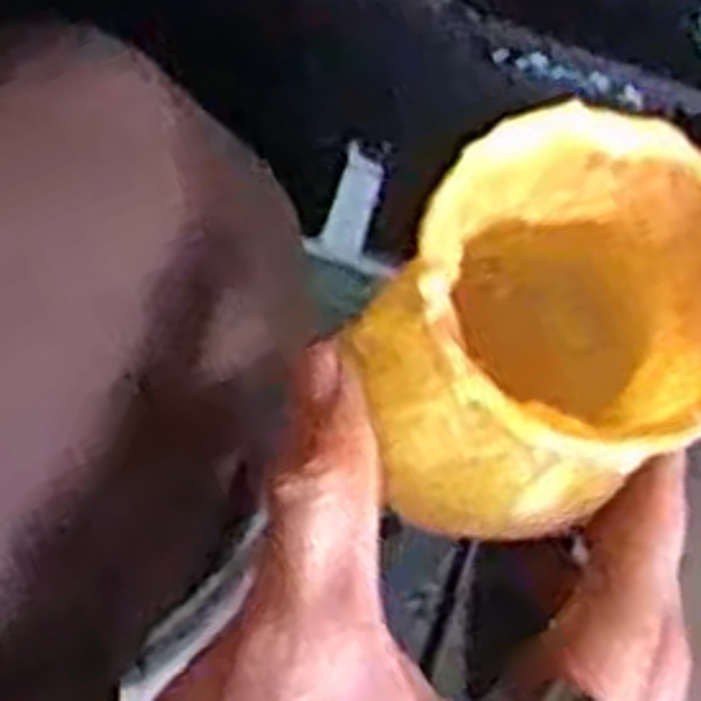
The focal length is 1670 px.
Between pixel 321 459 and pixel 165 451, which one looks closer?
pixel 321 459

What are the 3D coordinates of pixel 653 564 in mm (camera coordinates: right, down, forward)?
(55, 39, 313)

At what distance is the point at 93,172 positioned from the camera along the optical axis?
13.60 inches

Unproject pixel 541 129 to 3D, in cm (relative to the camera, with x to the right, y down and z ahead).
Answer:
(3.2, -3.7, 28.0)

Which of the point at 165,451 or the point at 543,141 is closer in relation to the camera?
the point at 543,141

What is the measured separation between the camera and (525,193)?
294 mm

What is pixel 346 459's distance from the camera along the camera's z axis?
307mm

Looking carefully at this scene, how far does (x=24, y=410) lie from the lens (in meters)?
0.336

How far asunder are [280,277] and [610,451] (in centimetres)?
13.4

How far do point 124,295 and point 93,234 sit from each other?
1.4 centimetres

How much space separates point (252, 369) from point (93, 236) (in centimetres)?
5.1

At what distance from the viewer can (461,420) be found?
29.8cm

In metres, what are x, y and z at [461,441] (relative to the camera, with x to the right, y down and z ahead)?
(0.020, 0.016, 0.299)

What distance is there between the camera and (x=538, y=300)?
1.142ft

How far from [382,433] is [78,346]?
0.071 metres

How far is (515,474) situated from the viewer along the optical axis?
29.7cm

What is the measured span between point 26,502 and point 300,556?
67 mm

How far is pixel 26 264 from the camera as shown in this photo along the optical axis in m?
0.338

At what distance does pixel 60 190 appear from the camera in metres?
0.341

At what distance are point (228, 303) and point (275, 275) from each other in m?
0.016
